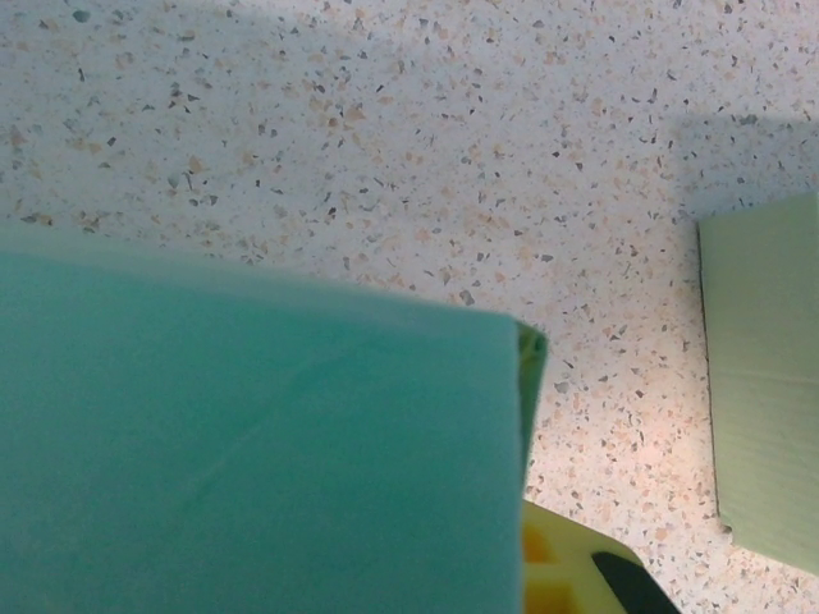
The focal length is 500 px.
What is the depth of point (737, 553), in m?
0.165
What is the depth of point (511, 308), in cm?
14.8
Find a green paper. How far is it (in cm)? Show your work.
Pixel: (760, 252)
Opposite edges: (759, 209), (759, 551)
Size in pixels = 551 - 209 = 342 px
Physical size: about 10.2 cm
Depth = focal length * physical size / size in pixels = 500 * 10.2 / 342 = 14.9 cm
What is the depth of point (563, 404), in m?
0.151
